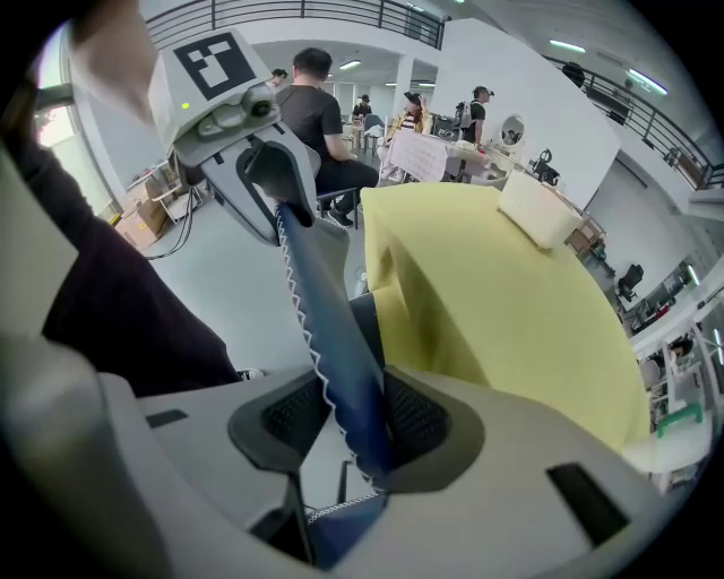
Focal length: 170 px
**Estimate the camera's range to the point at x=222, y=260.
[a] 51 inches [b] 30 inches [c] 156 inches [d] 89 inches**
a

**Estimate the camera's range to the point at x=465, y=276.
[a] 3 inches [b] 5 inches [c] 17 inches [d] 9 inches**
d

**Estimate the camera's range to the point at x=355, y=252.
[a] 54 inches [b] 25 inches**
a

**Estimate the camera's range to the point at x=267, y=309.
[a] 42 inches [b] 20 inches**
a

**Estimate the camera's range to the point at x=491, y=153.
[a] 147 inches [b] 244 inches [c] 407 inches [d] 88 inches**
d

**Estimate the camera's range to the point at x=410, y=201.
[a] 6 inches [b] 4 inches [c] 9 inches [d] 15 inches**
d

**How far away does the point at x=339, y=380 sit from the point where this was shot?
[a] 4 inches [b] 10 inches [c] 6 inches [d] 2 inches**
a

